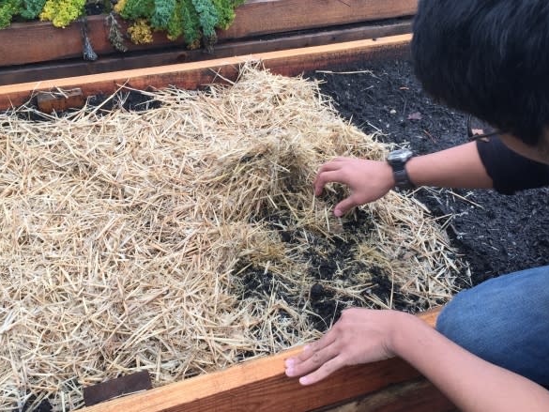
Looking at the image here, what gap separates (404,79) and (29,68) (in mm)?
1738

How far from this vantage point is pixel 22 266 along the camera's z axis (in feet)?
5.77

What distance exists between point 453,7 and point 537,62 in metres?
0.16

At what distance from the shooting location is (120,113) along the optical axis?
7.88ft

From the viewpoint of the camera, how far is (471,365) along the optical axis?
1.25m

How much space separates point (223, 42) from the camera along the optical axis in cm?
292

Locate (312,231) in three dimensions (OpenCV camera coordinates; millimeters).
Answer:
(129, 85, 1966)

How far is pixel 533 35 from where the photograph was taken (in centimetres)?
90

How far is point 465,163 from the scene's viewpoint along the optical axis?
169cm

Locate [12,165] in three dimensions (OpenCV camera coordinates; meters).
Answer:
(-0.95, -0.15, 2.11)

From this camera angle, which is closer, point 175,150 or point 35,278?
point 35,278

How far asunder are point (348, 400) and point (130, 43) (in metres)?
1.95

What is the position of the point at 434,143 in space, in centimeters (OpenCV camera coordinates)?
(67, -26, 245)

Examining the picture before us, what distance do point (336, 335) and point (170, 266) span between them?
2.02ft

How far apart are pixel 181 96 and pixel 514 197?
1411 millimetres

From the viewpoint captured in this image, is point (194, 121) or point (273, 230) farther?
point (194, 121)

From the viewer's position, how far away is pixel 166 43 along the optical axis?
281cm

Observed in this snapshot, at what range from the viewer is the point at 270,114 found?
94.1 inches

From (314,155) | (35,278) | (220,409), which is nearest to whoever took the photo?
(220,409)

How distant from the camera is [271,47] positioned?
297 cm

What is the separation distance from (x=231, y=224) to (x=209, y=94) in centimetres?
87

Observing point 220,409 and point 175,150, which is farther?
point 175,150

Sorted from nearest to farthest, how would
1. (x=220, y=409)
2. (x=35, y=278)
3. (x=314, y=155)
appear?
(x=220, y=409) → (x=35, y=278) → (x=314, y=155)
